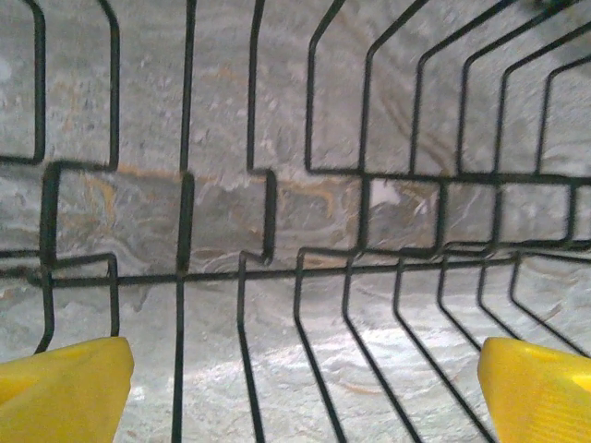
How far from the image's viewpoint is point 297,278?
0.19 m

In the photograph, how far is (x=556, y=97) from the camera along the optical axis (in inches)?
8.57

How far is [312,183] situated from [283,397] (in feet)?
0.38

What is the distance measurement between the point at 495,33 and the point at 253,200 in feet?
0.54

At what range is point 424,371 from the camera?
216mm

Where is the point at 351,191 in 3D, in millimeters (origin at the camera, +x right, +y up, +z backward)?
(27, 16, -191)

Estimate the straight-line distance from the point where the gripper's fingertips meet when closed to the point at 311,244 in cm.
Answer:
9.9

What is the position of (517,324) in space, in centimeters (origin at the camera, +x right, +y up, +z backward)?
(13.9, -6.6, -23.0)

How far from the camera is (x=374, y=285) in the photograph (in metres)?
0.20

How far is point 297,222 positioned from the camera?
185 millimetres

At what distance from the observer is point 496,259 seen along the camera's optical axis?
0.22 m

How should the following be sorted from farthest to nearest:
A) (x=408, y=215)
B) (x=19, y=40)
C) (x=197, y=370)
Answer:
1. (x=408, y=215)
2. (x=197, y=370)
3. (x=19, y=40)

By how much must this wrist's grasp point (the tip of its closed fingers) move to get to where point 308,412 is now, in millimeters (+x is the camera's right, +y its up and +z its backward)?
(4, -70, -106)

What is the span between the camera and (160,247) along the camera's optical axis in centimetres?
17.0

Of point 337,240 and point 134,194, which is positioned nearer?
point 134,194

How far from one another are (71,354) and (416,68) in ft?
0.64

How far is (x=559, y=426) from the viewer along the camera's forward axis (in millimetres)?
66

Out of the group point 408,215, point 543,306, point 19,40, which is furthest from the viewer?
point 543,306

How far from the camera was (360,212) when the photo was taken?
0.635ft

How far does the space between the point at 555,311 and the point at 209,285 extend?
8.78 inches

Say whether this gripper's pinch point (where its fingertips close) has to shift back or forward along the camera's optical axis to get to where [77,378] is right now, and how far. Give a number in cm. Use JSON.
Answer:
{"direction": "back", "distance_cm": 2.0}

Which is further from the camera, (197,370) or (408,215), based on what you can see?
(408,215)

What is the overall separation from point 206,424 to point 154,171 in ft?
0.43

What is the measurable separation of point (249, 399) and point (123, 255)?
0.10 metres

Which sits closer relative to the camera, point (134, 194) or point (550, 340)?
point (134, 194)

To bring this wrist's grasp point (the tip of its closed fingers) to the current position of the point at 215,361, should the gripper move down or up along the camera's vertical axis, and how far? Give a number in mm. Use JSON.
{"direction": "down", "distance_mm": 36}

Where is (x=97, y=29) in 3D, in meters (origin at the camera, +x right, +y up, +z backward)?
(-0.087, 0.082, -0.153)
